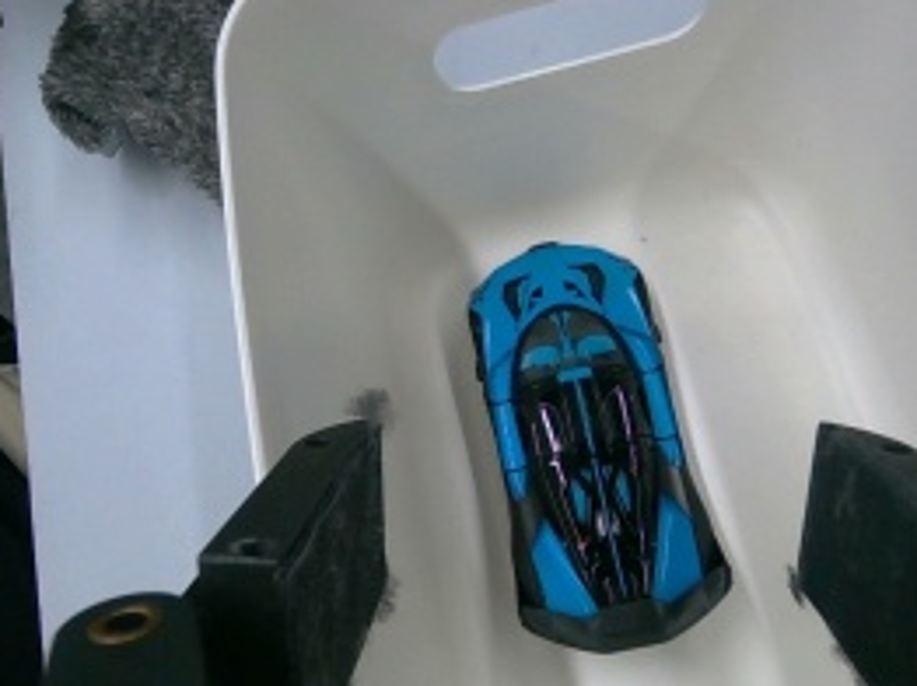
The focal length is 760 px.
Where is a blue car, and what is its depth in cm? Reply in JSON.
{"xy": [586, 446], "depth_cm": 25.3}
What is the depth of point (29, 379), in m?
0.321
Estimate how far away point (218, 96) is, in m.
0.167
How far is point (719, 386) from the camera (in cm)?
29.3
